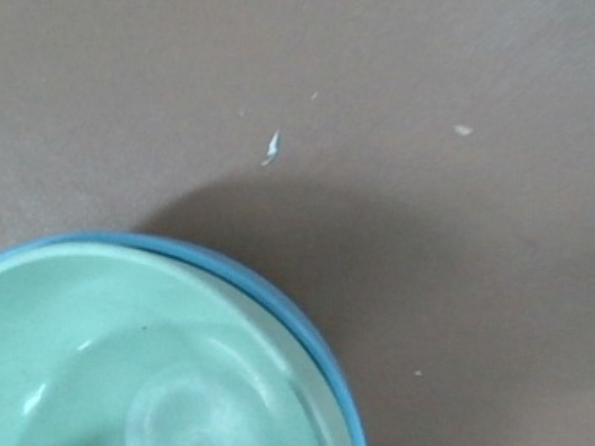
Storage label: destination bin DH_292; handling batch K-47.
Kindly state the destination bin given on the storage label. DH_292
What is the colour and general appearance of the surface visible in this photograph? A plain brown surface with small pale marks
I want to know how far the spot at (183,200) is from the camera. 0.222 m.
Depth to the green bowl at (87,415), please. 0.213 m.
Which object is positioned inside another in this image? The light green bowl is inside the blue bowl.
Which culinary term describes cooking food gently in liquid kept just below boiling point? Simmering
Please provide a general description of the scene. The photograph looks down on a plain surface bearing a few small pale marks or specks. In the lower left corner, a light green bowl is nested within a blue one, and both are only partly in view. A soft shadow falls on the surface beside them.
